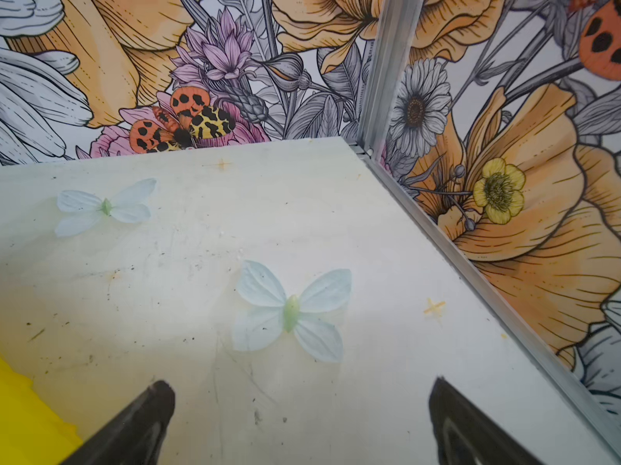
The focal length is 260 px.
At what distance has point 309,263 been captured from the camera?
0.250m

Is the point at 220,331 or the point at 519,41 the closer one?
the point at 220,331

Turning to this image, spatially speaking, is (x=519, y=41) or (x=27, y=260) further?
(x=519, y=41)

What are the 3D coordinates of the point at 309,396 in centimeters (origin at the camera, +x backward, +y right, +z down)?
(-17.1, -0.1, 10.3)

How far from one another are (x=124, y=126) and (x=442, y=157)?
431 mm

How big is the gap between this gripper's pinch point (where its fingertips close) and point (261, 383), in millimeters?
97

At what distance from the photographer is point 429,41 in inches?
13.25

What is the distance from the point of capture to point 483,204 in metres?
0.303

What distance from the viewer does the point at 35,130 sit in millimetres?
331

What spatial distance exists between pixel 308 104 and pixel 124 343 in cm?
37.4

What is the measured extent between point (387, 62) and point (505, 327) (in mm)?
351

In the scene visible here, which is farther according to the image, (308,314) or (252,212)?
(252,212)

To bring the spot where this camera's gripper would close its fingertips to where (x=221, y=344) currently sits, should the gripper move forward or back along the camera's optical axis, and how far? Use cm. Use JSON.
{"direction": "forward", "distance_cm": 9.7}

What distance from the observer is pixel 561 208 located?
236 millimetres

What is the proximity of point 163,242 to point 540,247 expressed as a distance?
0.364 meters

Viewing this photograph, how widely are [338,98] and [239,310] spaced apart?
350 mm

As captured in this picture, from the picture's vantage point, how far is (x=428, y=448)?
158 millimetres

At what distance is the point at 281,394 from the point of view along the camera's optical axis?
170 millimetres

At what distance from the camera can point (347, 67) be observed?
0.399 metres

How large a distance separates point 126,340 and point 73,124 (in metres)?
0.315

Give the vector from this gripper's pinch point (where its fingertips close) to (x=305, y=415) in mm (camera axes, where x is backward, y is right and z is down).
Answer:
(-70, 1, 56)

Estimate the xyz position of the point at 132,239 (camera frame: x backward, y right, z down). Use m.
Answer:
(-0.254, -0.178, 0.007)

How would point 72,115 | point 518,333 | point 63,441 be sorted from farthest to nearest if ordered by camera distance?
point 72,115, point 518,333, point 63,441

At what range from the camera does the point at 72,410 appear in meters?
0.152

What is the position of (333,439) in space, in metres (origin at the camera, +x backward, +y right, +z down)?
(-0.156, 0.014, 0.118)

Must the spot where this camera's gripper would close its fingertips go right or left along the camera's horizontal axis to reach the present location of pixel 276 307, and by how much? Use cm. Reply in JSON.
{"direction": "left", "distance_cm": 2.4}

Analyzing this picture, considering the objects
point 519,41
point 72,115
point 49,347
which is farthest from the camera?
point 72,115
